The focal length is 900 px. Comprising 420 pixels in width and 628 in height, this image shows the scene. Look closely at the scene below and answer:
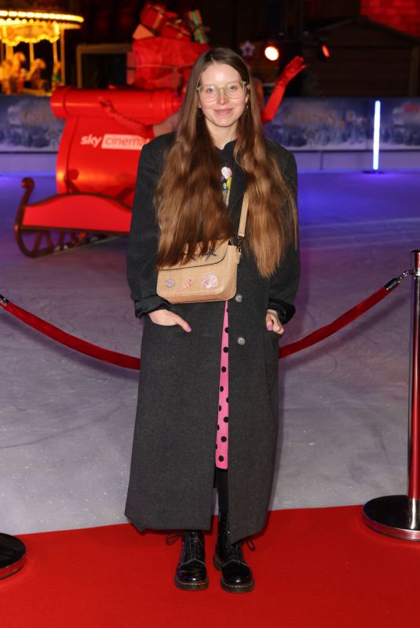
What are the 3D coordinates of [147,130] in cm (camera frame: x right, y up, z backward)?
(-51, 150, -736)

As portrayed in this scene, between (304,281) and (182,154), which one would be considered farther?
(304,281)

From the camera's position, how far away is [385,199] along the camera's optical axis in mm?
10844

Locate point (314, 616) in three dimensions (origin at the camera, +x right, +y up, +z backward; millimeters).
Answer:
(272, -789, -2352)

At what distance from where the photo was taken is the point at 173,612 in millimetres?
2361

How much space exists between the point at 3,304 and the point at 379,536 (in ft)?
4.58

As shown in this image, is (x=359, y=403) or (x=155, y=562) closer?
(x=155, y=562)

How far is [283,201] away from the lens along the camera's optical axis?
2428 millimetres

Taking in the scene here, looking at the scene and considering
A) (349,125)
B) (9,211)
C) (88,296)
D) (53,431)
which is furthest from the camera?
(349,125)

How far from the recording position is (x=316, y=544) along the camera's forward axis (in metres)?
2.77

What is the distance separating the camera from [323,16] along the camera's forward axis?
19719mm

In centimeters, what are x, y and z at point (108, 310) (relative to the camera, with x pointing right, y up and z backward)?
(-65, 2, -578)

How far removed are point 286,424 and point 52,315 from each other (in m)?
2.24

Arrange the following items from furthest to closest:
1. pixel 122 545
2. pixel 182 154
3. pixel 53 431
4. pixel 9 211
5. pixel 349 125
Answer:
pixel 349 125, pixel 9 211, pixel 53 431, pixel 122 545, pixel 182 154

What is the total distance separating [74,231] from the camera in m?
7.40

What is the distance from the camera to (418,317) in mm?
2850

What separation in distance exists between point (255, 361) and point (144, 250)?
16.6 inches

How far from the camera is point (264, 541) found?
2.79 metres

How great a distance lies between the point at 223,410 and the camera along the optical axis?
2455 millimetres

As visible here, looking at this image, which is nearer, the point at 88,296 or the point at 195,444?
the point at 195,444

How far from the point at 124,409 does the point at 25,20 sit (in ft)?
39.2

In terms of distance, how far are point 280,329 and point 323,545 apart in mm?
751

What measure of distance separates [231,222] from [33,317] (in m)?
0.91
